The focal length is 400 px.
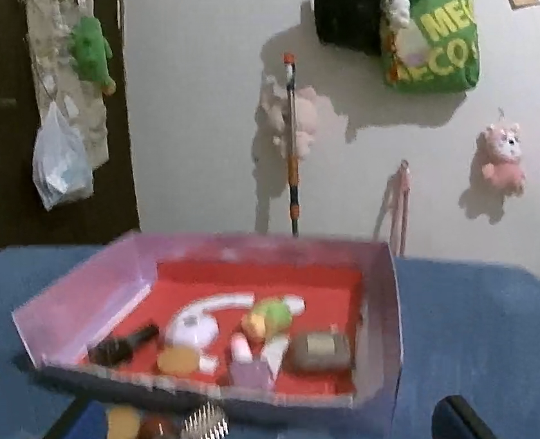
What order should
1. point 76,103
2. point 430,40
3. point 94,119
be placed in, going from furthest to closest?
1. point 94,119
2. point 76,103
3. point 430,40

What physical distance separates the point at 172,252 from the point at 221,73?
1.094 metres

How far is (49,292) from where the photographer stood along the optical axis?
0.333 metres

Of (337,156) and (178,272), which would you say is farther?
(337,156)

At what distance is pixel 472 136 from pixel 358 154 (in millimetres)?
427

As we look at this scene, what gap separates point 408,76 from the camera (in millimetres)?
1132

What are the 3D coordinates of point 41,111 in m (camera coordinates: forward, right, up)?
(1.015, -0.675, 0.350)

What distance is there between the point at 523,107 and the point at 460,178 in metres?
0.379

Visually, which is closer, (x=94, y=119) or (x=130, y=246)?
(x=130, y=246)

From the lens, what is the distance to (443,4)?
1.011m

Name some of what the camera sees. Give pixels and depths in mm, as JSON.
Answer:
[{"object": "metal comb", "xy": [206, 427], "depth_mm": 233}]

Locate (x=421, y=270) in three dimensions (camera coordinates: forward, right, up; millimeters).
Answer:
(509, 207, -65)

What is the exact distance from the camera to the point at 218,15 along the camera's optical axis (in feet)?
4.367

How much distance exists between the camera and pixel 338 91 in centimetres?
133.4

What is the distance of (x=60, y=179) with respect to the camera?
100.6 centimetres

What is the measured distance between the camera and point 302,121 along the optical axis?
1.298 meters

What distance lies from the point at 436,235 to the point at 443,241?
39 millimetres

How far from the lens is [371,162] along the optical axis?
54.45 inches
